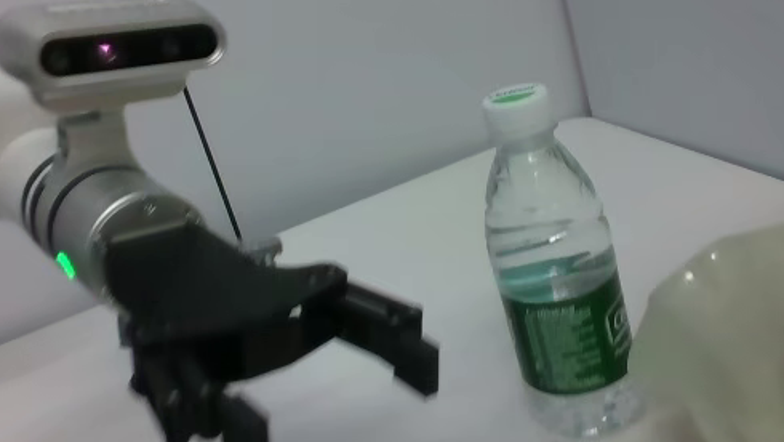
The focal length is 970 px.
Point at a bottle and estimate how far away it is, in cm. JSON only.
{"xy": [546, 228], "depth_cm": 45.5}
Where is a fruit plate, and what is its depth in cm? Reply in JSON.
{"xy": [711, 345], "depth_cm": 48.7}
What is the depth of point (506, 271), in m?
0.469
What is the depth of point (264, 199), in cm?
89.6
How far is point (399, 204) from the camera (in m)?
0.856
